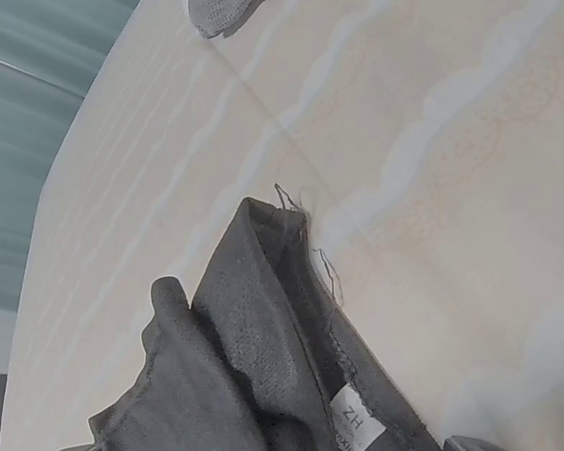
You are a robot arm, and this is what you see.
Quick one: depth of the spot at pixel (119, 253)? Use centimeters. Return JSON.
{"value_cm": 31.5}

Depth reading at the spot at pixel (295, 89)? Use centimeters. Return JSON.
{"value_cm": 19.1}

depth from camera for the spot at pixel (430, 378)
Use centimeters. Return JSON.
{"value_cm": 9.6}

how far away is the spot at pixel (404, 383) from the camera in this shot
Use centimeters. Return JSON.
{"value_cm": 10.0}

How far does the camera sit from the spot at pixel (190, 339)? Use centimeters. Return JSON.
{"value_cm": 14.0}

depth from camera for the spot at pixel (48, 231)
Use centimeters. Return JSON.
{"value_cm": 76.3}

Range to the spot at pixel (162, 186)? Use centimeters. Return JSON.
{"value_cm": 28.4}

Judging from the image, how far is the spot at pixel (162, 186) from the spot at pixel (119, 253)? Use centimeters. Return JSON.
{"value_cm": 8.2}

